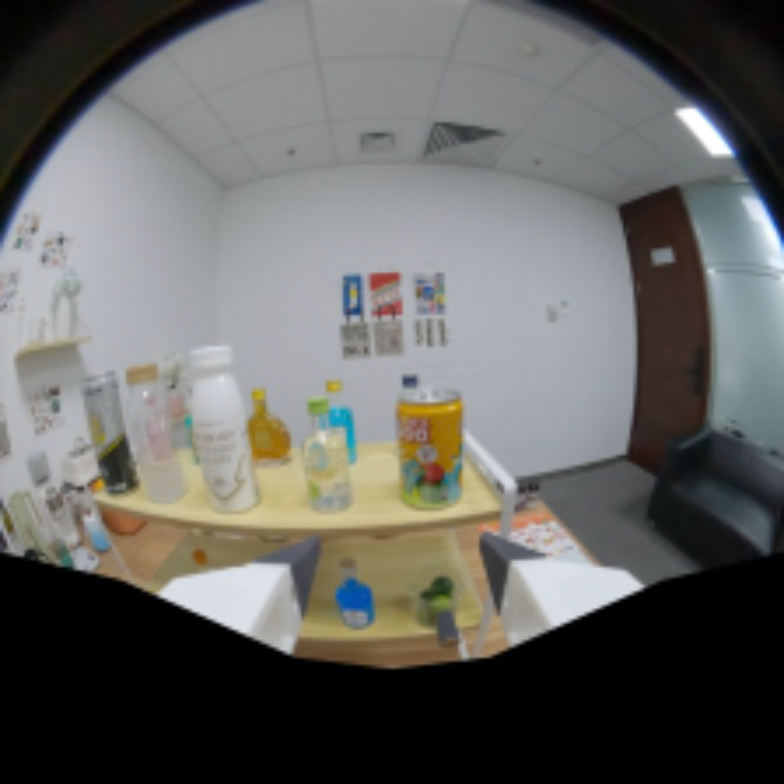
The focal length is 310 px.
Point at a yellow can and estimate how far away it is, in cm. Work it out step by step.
Location: (428, 421)
Edges: (400, 448), (460, 448)
Size in pixels = 460 - 400 = 60 px
Physical size ≈ 4.7 cm
Depth = focal length * physical size / size in pixels = 310 * 4.7 / 60 = 24.3 cm
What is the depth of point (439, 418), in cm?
22.6
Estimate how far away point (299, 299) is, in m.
1.926
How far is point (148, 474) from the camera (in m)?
0.227
